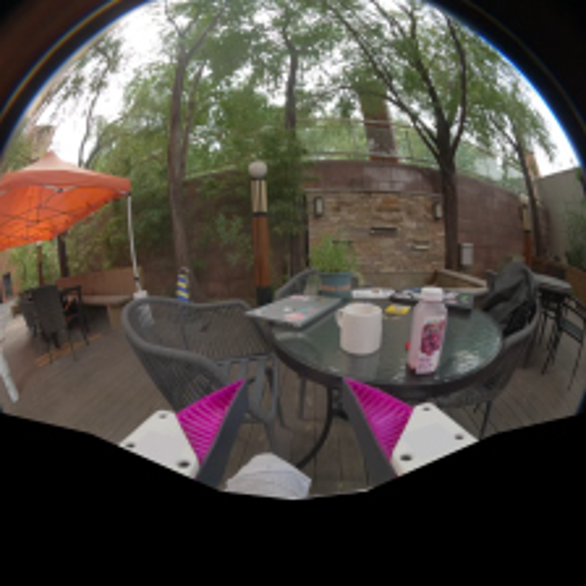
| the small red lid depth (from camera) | not in this picture |
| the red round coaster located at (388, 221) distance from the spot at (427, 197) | not found |
| the spot at (448, 228) observed depth | 3.05 m |
| distance between the spot at (349, 294) and the white cup located at (362, 328) | 0.52 m |
| the laptop camera range | 0.78 m |
| range the spot at (364, 121) to the spot at (419, 155) | 1.09 m |
